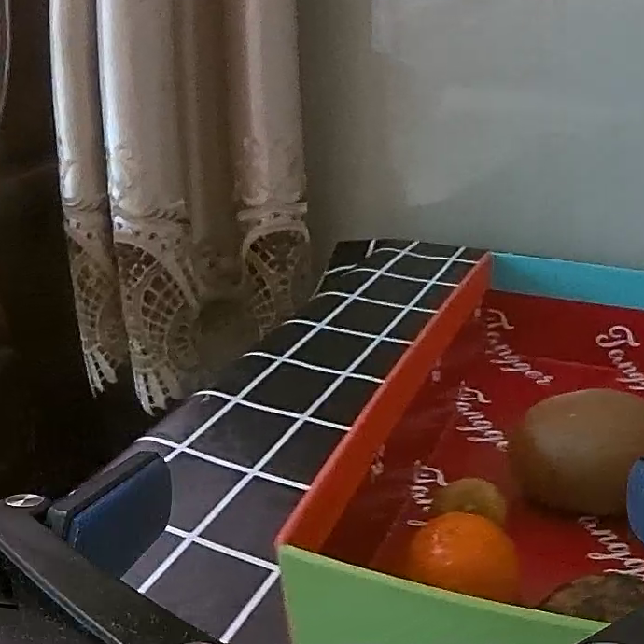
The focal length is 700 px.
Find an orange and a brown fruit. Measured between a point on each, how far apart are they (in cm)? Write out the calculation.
Orange: at (461, 553), depth ≈ 18.7 cm
Brown fruit: at (576, 444), depth ≈ 23.4 cm
Gap across the image ≈ 4.8 cm
Depth gap = 23.4 - 18.7 = 4.7 cm
Distance = √(gap across the image² + depth gap²) = √(4.8² + 4.7²) = 6.7 cm
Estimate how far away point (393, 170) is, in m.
0.579
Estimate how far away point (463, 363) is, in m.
0.328
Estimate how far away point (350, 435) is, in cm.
20.3
